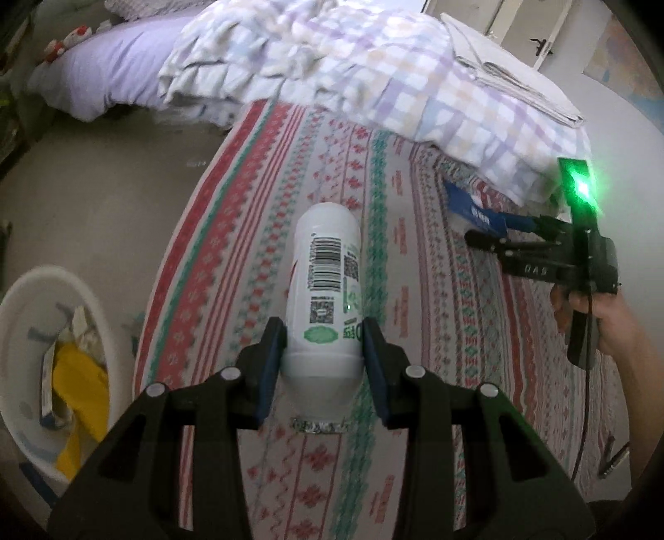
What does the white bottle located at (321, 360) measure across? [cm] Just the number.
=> 3.3
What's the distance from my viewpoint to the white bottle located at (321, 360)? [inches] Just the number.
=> 3.6
